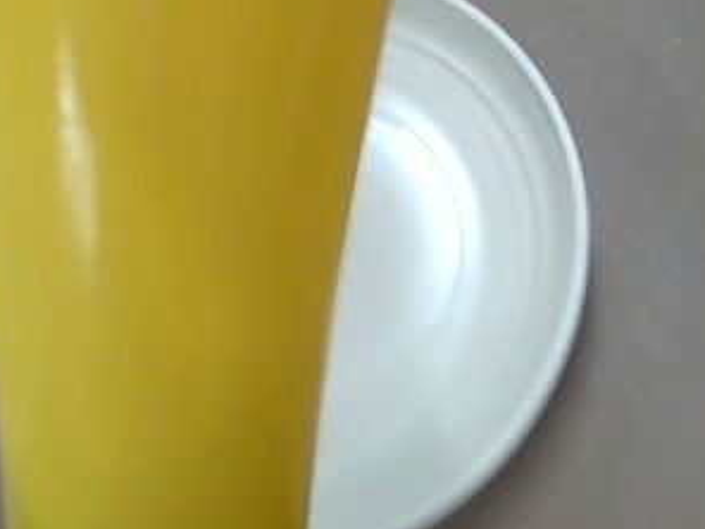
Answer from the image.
The range from the camera to pixel (477, 384) is eleven inches.
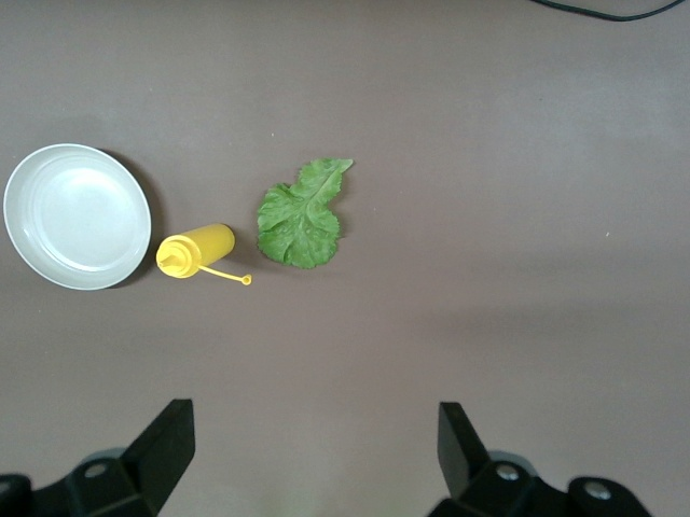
The range from the camera to pixel (252, 177) is twenty-two inches.
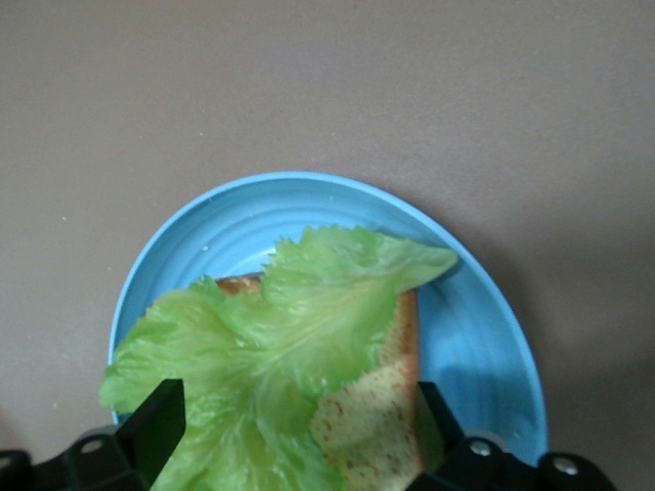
The range from the camera to pixel (425, 164) is seven inches.
